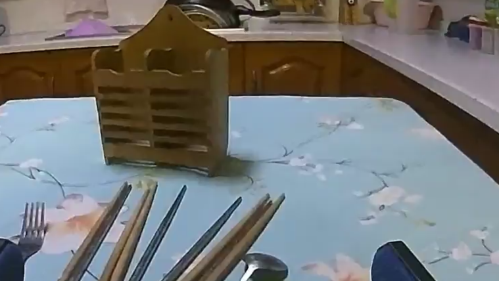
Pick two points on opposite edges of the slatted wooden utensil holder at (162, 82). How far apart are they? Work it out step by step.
Real size ≈ 19.1 cm
Opposite edges: (160, 9), (160, 164)
Size in the image = 164 - 9 = 155 px
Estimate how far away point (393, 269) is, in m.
0.091
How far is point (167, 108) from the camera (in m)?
0.466
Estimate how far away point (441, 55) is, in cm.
90.4
